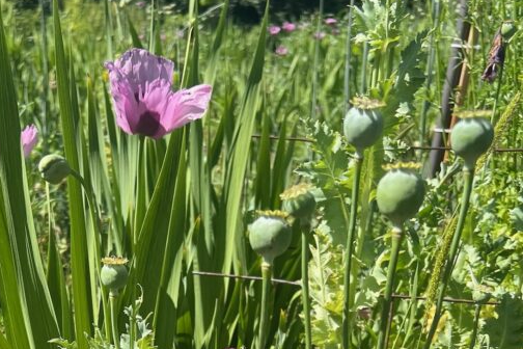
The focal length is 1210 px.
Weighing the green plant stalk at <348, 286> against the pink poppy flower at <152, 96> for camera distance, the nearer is the green plant stalk.
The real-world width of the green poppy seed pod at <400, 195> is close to 3.8cm.
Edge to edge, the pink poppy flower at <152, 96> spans 11.5cm.
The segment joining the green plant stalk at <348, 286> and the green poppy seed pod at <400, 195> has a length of 9.0cm.
